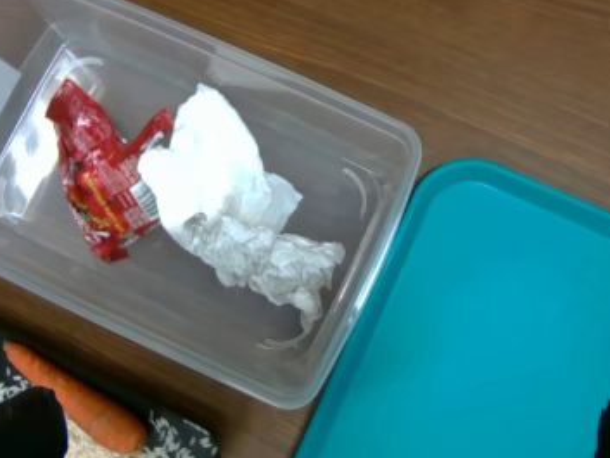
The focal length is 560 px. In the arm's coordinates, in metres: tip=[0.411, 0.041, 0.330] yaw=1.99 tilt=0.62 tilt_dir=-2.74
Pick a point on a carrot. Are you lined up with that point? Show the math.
Carrot: pixel (108, 420)
Where the gripper would land if it went straight down: (327, 339)
Gap right in the picture ~ -0.155 m
Gap up in the picture ~ -0.061 m
Picture right, in the arm's axes = (cos(yaw), sin(yaw)) = (cos(1.99), sin(1.99)) = (-0.407, 0.913)
Picture up, in the arm's axes = (-sin(yaw), cos(yaw)) = (-0.913, -0.407)
Move = gap right * picture right + gap up * picture up = -0.155 * (-0.407, 0.913) + (-0.061) * (-0.913, -0.407) = (0.119, -0.117) m
Goal = tip + move = (0.411, 0.041) + (0.119, -0.117) = (0.530, -0.076) m
Distance to move = sqrt(0.119**2 + (-0.117)**2) = 0.167 m
Lined up (within 0.02 m)? 0.167 >= 0.02, so no
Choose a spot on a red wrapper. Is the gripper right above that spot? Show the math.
Red wrapper: pixel (111, 199)
Where the gripper would land if it went straight down: (327, 339)
Gap right in the picture ~ -0.158 m
Gap up in the picture ~ 0.097 m
Picture right, in the arm's axes = (cos(yaw), sin(yaw)) = (cos(1.99), sin(1.99)) = (-0.407, 0.913)
Picture up, in the arm's axes = (-sin(yaw), cos(yaw)) = (-0.913, -0.407)
Move = gap right * picture right + gap up * picture up = -0.158 * (-0.407, 0.913) + 0.097 * (-0.913, -0.407) = (-0.024, -0.184) m
Goal = tip + move = (0.411, 0.041) + (-0.024, -0.184) = (0.387, -0.143) m
Distance to move = sqrt((-0.024)**2 + (-0.184)**2) = 0.186 m
Lined up (within 0.02 m)? 0.186 >= 0.02, so no
